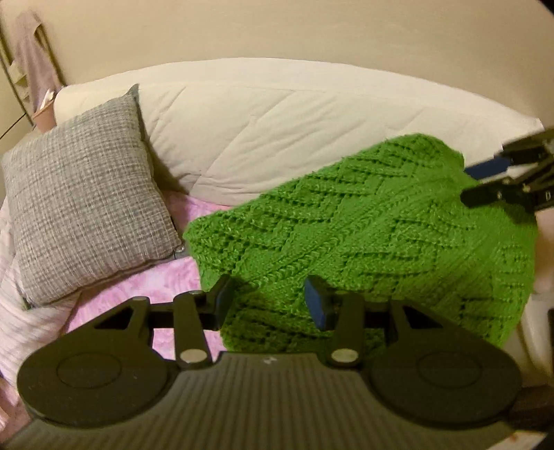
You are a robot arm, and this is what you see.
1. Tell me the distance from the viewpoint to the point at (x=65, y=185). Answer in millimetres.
Estimated at 423 millimetres.
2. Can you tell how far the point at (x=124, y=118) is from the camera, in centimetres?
Roughly 49.5 centimetres from the viewpoint.
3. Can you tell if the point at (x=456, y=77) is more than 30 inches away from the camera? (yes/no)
No
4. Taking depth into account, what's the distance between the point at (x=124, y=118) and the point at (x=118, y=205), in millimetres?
Best guess: 206 millimetres.
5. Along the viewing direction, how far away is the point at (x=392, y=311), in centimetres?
I'd estimate 8.1 centimetres.
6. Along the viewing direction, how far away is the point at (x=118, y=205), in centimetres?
46.3 centimetres from the camera.
